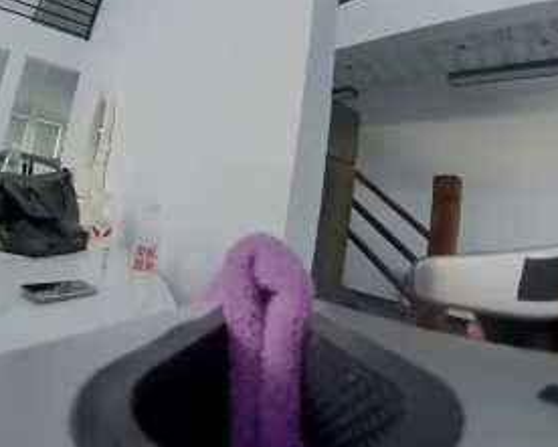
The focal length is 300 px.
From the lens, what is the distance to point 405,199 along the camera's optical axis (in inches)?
125.43

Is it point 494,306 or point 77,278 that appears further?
point 77,278

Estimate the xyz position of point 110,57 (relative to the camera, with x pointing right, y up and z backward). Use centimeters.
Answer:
(-141.0, 132.8, -203.8)

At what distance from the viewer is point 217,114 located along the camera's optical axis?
32.67 inches

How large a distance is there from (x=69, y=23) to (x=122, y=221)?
377.3 centimetres

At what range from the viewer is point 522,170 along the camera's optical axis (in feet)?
7.901

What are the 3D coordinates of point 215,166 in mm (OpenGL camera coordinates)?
(-176, 154, -818)

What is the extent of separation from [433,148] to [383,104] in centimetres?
82.2

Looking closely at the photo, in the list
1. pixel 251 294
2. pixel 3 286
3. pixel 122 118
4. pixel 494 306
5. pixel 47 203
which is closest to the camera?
pixel 251 294

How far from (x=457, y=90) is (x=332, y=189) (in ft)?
9.729

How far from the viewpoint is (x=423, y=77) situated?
2.984 metres

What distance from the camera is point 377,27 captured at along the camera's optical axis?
1.983 metres

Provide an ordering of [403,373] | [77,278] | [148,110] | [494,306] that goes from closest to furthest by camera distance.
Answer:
[403,373] < [494,306] < [77,278] < [148,110]

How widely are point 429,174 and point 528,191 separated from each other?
0.972 metres

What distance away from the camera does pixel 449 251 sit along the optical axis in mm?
1732

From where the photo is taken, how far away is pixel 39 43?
8.889 feet

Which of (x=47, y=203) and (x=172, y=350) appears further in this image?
(x=47, y=203)

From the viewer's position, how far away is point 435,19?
1679 millimetres

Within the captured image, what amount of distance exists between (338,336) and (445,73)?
11.907ft

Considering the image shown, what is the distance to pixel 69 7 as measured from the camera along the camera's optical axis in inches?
111.54

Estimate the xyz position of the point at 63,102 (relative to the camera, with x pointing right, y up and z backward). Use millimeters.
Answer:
(-3024, 1574, -3412)

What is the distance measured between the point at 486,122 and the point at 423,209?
1.075 meters

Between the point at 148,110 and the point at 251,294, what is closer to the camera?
the point at 251,294
